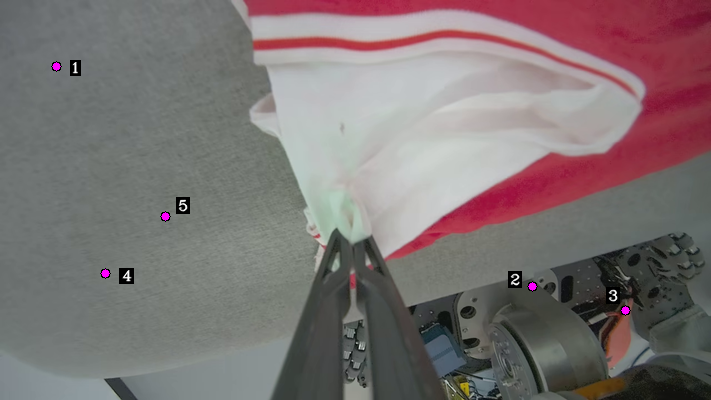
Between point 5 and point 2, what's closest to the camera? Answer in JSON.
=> {"estimate": "point 5"}
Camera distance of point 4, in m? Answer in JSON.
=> {"estimate_m": 0.185}
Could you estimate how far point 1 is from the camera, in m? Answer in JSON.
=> {"estimate_m": 0.144}
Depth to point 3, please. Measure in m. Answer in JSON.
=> {"estimate_m": 0.439}
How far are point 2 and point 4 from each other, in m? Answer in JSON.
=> {"estimate_m": 0.505}
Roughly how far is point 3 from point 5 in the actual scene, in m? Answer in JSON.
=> {"estimate_m": 0.662}
